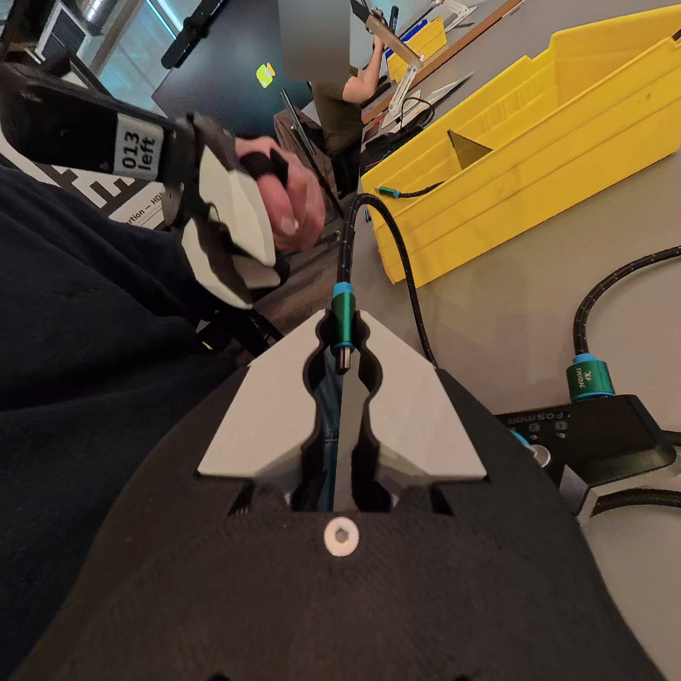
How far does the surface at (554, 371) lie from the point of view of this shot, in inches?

About 8.2 in

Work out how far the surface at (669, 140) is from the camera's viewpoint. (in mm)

About 252 mm

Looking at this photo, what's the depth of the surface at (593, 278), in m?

About 0.238 m

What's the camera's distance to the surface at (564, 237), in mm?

About 280 mm

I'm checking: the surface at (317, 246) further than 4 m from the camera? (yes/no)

No

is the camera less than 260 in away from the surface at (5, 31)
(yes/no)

Yes

